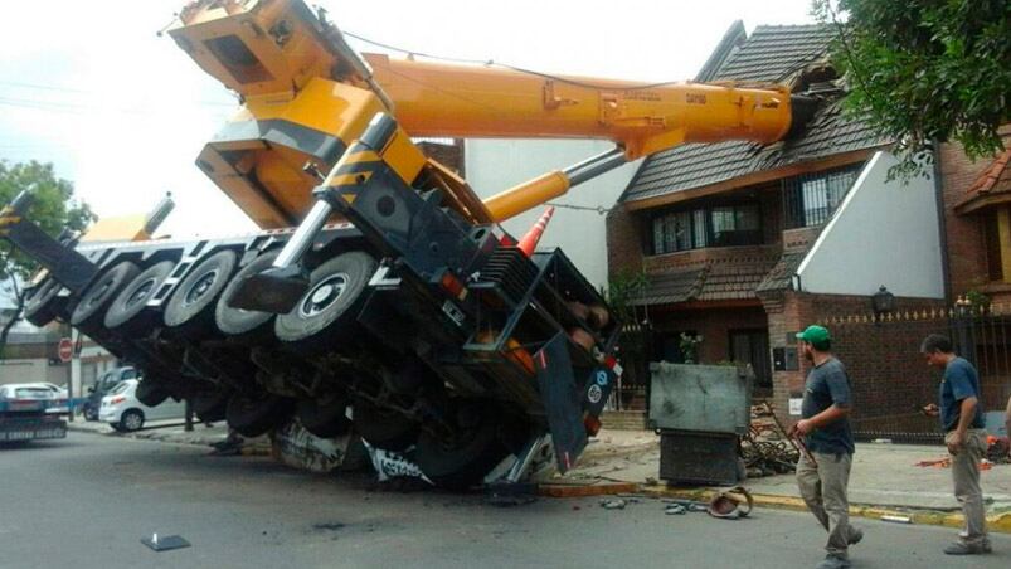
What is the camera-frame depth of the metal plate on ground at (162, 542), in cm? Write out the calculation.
Opposite edges: (141, 542), (189, 542)
True size across the line of sight ≈ 38.7 cm
Size in the image = 189 − 141 = 48 px
Focal length ≈ 970 px
Distance from the camera = focal length × true size / size in the image = 970 × 38.7 / 48 = 782.1 cm
